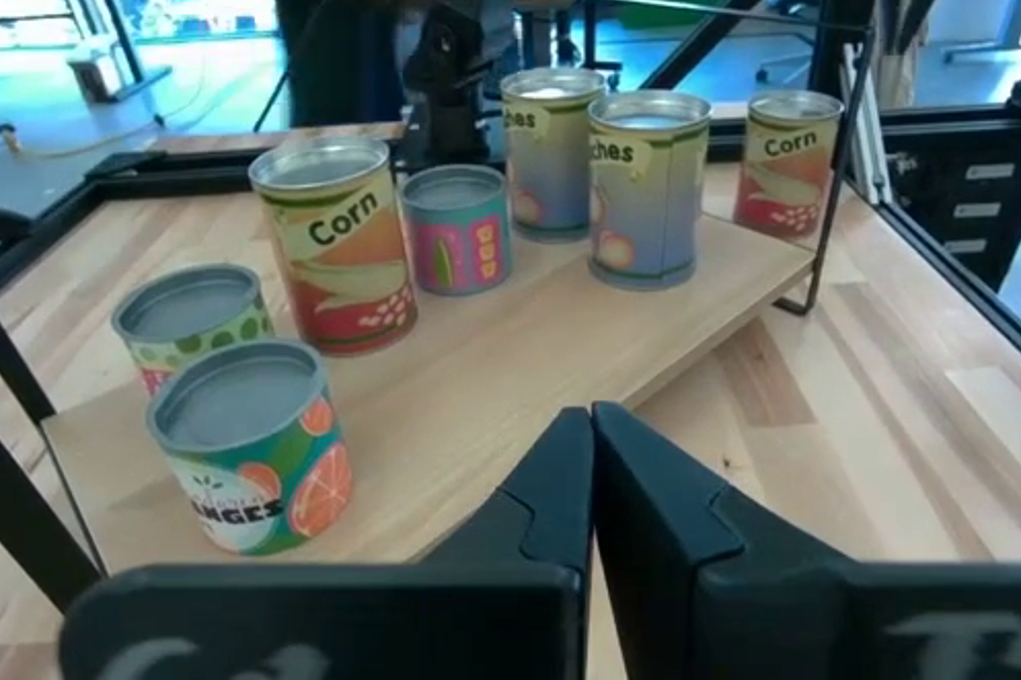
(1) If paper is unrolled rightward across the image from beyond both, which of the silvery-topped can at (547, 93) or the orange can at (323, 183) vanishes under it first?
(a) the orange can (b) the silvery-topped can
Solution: a
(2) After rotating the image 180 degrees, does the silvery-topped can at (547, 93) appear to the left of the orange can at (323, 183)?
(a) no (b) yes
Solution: b
